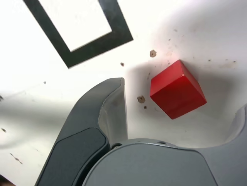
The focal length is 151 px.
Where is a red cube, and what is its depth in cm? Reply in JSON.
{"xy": [177, 89], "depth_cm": 14.5}
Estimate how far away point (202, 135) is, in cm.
22.3
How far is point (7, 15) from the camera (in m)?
0.18
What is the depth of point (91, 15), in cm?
16.1
